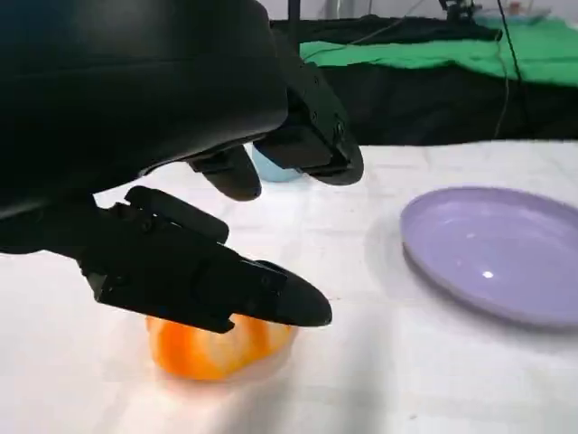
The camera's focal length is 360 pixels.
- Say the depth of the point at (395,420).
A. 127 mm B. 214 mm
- B.
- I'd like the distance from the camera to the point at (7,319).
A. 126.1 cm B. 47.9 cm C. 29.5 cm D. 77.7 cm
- C.
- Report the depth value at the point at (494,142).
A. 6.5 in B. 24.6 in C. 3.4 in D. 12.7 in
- B.
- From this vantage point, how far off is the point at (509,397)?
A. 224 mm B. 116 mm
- A.
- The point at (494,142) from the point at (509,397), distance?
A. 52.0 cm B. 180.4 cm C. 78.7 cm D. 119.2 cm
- A.
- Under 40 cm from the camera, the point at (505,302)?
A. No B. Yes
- B.
